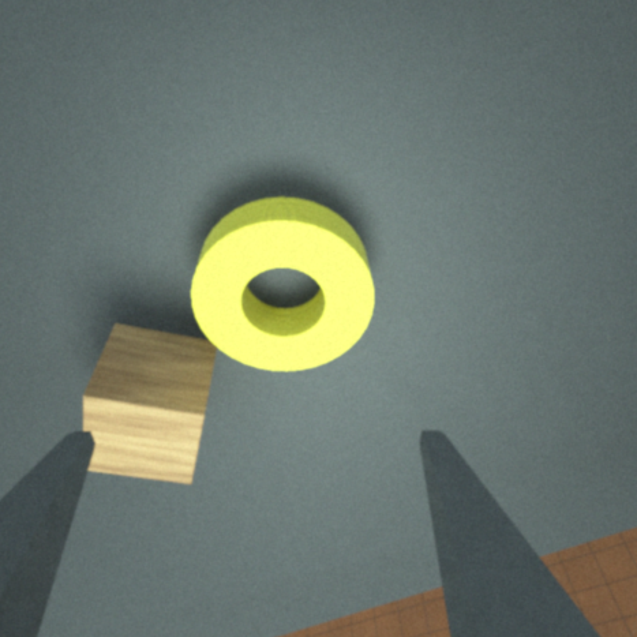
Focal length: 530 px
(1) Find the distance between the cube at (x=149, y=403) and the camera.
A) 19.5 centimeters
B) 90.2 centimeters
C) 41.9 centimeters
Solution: A) 19.5 centimeters
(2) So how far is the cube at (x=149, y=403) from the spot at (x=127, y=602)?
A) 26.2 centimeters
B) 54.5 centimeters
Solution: A) 26.2 centimeters
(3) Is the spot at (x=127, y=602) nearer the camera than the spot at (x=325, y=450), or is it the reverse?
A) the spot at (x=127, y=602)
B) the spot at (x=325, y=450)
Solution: B) the spot at (x=325, y=450)
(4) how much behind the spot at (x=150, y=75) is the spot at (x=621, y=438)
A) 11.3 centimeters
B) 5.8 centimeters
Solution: A) 11.3 centimeters
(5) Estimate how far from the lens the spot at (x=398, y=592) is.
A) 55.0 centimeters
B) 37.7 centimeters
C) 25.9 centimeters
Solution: B) 37.7 centimeters
